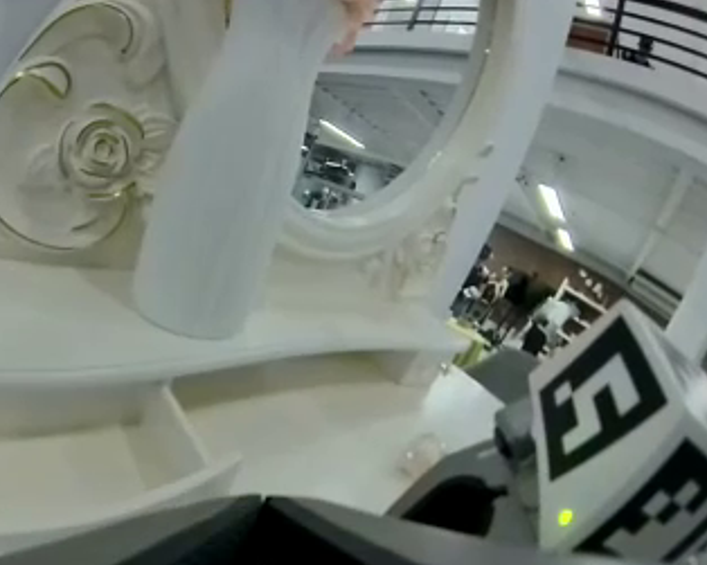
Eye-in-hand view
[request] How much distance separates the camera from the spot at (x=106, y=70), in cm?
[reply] 17.8 centimetres
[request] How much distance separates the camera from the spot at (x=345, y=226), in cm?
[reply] 42.2 centimetres
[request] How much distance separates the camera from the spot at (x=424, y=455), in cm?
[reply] 37.3 centimetres
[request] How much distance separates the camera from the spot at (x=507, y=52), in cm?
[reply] 52.0 centimetres
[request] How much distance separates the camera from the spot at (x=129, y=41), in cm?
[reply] 17.5 centimetres
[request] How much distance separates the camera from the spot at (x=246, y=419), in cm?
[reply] 28.4 centimetres
